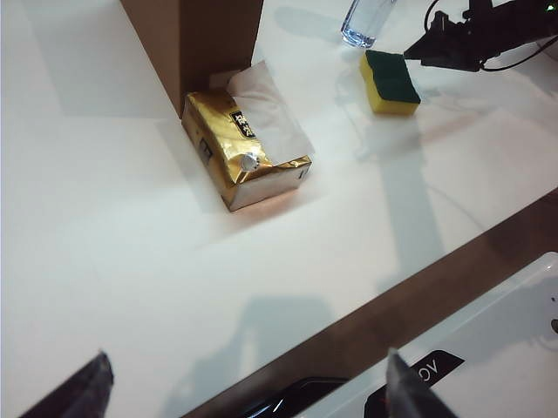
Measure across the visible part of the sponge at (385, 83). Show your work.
Actual size ≈ 7.4 cm
Opposite edges: (366, 89), (409, 76)
Apparent size = √((409 - 366)² + (89 - 76)²) = 45 px
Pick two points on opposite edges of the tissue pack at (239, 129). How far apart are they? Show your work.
Actual size ≈ 14.2 cm
Opposite edges: (217, 89), (275, 195)
Apparent size = √((275 - 217)² + (195 - 89)²) = 121 px
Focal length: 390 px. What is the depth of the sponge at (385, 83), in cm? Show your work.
Depth = focal length · actual size / apparent size = 390 · 7.4 / 45 = 64.1 cm
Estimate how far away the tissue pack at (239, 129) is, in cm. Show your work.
Depth = focal length · actual size / apparent size = 390 · 14.2 / 121 = 45.8 cm
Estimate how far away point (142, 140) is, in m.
0.477
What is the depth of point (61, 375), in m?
0.345
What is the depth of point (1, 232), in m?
0.387
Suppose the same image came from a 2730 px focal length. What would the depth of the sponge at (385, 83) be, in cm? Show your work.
Depth = focal length · actual size / apparent size = 2730 · 7.4 / 45 = 448.9 cm
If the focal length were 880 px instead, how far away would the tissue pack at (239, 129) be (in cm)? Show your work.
Depth = focal length · actual size / apparent size = 880 · 14.2 / 121 = 103.3 cm
